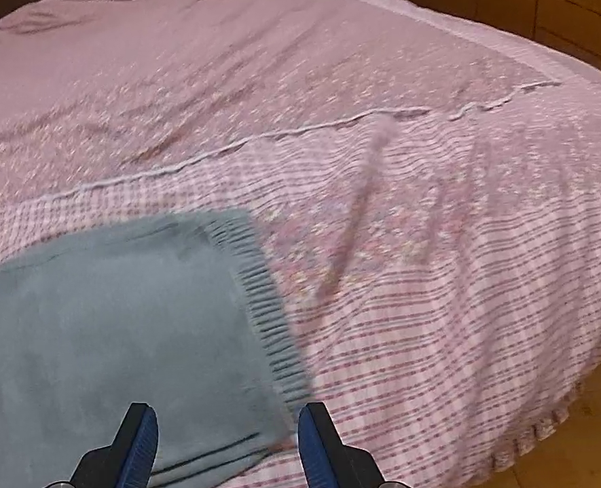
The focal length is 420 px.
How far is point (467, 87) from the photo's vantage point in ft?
1.432

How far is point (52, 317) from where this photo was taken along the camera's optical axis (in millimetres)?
192

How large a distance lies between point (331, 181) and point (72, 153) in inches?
9.37

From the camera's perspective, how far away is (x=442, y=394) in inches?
8.02

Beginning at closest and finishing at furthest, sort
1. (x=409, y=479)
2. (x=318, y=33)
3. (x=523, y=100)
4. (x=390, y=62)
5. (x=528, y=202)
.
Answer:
1. (x=409, y=479)
2. (x=528, y=202)
3. (x=523, y=100)
4. (x=390, y=62)
5. (x=318, y=33)

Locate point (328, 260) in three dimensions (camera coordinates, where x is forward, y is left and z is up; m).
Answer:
(0.239, -0.016, -0.009)

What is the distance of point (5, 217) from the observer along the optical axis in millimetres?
270

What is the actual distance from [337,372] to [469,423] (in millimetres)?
82

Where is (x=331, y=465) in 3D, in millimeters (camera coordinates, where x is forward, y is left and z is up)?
(84, -8, -49)

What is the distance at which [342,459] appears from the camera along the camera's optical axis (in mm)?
86

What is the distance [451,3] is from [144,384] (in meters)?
2.207

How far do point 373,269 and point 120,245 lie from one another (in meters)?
0.149

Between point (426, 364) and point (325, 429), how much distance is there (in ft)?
0.450

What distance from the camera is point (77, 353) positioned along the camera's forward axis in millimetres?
177

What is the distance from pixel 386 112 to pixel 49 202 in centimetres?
29.8

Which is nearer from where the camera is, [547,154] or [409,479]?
[409,479]

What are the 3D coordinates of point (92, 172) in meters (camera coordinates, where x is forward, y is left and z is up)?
(0.310, 0.167, 0.064)

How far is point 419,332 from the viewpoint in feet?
0.754

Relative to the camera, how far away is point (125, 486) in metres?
0.072

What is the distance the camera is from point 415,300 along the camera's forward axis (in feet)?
0.786

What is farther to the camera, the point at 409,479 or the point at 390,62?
the point at 390,62

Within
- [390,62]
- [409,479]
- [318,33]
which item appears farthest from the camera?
[318,33]

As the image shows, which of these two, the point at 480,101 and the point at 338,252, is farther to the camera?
the point at 480,101
